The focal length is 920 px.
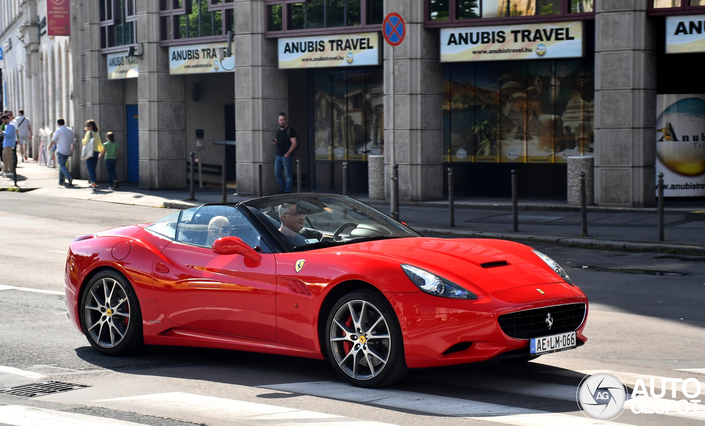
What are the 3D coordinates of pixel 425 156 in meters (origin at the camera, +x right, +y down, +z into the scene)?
(1.62, -1.26, 20.38)

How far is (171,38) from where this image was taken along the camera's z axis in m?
26.3

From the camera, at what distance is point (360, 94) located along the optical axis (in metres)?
24.4

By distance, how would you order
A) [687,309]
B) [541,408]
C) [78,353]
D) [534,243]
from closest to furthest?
[541,408] → [78,353] → [687,309] → [534,243]

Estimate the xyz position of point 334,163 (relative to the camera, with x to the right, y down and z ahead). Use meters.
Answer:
(-0.49, -1.36, 25.41)

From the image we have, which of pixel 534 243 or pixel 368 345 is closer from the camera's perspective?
pixel 368 345

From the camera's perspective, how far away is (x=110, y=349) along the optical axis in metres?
7.39

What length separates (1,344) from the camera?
7.80 meters

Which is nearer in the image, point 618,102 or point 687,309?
point 687,309

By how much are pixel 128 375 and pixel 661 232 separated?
9.24 meters

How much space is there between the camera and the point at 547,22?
18.8 metres

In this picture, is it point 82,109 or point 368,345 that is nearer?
point 368,345

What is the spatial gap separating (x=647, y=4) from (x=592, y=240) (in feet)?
20.1

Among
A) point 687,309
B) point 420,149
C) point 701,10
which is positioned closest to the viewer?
point 687,309

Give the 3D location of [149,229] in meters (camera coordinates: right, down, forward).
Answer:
(-1.69, 0.14, 7.64)

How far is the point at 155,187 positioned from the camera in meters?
26.8

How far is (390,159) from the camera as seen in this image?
19875 millimetres

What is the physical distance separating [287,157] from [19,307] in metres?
13.0

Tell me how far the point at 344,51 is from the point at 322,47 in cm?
72

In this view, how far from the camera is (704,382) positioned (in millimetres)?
6098

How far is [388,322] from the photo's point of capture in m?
5.89

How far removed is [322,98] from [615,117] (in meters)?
9.76

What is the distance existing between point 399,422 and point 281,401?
92cm
